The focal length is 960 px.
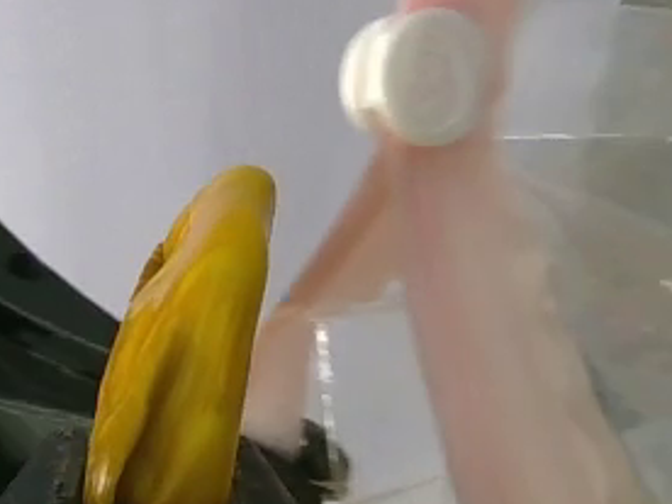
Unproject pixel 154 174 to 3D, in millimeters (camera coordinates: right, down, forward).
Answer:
(-127, -54, 664)

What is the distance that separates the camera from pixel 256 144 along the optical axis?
67.5cm

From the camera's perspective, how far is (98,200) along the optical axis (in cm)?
66.1

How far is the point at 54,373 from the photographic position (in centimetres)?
18.3

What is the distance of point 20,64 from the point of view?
0.61 meters

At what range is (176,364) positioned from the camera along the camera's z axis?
10.1 cm

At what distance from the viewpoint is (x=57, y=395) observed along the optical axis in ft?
0.59

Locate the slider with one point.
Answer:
(417, 81)

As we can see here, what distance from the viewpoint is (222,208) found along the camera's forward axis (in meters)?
0.12

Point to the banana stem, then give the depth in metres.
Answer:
(181,390), 0.100 metres

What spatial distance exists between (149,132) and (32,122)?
0.08 meters

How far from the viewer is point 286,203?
0.70m

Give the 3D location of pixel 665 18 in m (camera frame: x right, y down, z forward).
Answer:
(0.173, -0.123, 0.558)

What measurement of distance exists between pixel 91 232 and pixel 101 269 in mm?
30
